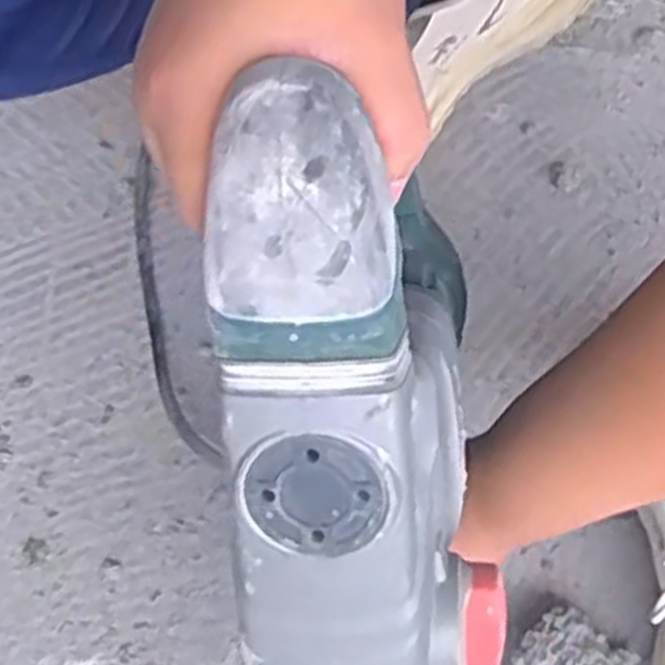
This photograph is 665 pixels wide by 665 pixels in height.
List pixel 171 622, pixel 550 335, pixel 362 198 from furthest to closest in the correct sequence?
pixel 550 335 > pixel 171 622 > pixel 362 198

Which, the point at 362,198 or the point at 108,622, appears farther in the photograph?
the point at 108,622

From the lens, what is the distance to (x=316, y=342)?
27.7cm

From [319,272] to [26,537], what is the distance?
0.405 metres

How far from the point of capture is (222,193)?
25.9 centimetres

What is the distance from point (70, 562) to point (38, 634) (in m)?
0.043

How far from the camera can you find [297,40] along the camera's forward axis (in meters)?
0.269

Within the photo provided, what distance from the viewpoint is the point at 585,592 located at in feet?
1.907

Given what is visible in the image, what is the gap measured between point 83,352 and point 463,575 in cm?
38.1

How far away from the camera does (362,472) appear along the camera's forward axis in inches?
11.68

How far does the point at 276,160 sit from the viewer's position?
0.820ft

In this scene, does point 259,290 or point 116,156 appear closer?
point 259,290

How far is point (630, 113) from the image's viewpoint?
0.749m

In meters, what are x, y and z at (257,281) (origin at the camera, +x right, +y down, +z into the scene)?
(-0.020, -0.014, 0.268)

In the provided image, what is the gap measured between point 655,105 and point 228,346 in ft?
1.903

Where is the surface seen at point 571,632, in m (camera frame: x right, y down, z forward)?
(0.134, 0.169, 0.543)

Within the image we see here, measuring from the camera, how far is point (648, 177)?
0.720m

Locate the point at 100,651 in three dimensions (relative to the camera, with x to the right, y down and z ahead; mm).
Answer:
(-132, 182, 570)

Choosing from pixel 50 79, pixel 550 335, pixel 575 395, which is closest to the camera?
pixel 575 395

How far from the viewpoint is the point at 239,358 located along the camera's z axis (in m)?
0.285

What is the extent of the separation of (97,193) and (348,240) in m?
0.487

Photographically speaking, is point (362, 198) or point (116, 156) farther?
point (116, 156)

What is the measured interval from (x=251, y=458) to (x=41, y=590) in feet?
1.115
